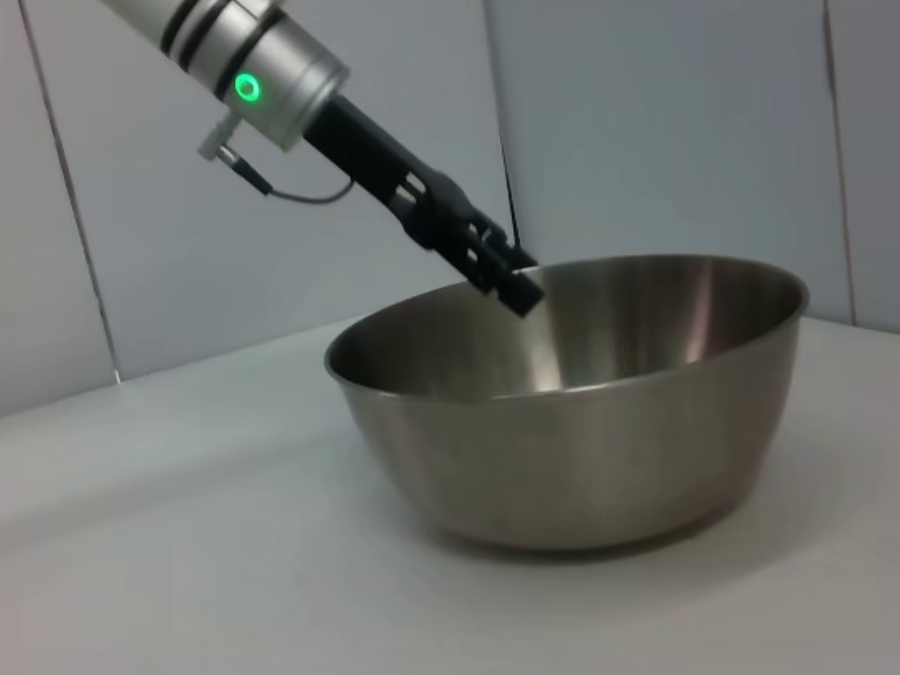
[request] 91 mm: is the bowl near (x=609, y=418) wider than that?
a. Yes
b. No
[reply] a. Yes
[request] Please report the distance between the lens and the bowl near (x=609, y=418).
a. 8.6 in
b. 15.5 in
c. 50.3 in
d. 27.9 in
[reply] b. 15.5 in
